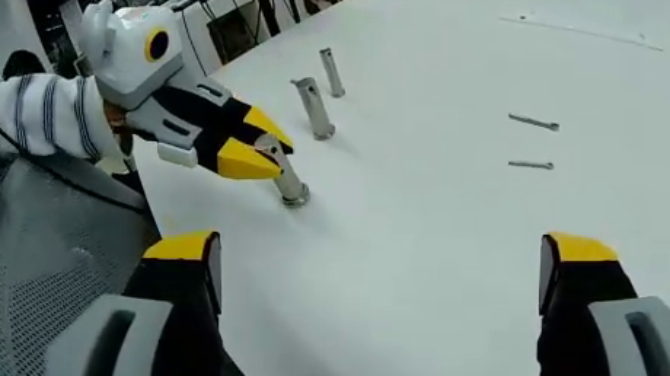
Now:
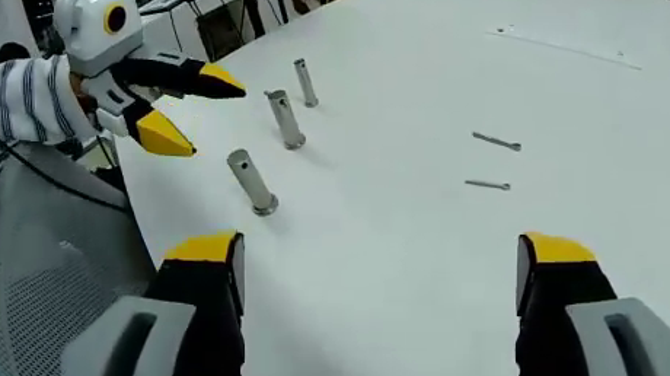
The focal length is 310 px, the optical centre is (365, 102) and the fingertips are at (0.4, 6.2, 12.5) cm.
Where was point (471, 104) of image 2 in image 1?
[500, 90]
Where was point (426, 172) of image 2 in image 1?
[465, 156]
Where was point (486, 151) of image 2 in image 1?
[525, 131]
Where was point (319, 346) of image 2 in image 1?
[337, 341]
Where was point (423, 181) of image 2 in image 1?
[463, 165]
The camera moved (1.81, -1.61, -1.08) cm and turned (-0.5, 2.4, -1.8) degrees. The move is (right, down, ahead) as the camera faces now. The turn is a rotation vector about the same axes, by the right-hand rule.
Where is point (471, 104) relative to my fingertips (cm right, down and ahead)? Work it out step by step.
Same point in image 1: (500, 90)
Lens distortion: too large to triangulate
Depth ≈ 34.1 cm
Right of the camera ≈ 12.1 cm
Down from the camera ≈ 0.2 cm
Offset = (right, down, depth) - fingertips = (12.1, 0.2, 34.1) - (0.4, 6.2, 12.5) = (11.7, -6.0, 21.6) cm
Between the fingers? no
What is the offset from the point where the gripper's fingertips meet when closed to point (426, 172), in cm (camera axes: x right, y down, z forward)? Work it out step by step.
Same point in image 1: (465, 156)
Lens distortion: too large to triangulate
Depth ≈ 27.2 cm
Right of the camera ≈ 5.5 cm
Down from the camera ≈ 6.4 cm
Offset = (right, down, depth) - fingertips = (5.5, 6.4, 27.2) - (0.4, 6.2, 12.5) = (5.1, 0.2, 14.7) cm
Between the fingers? no
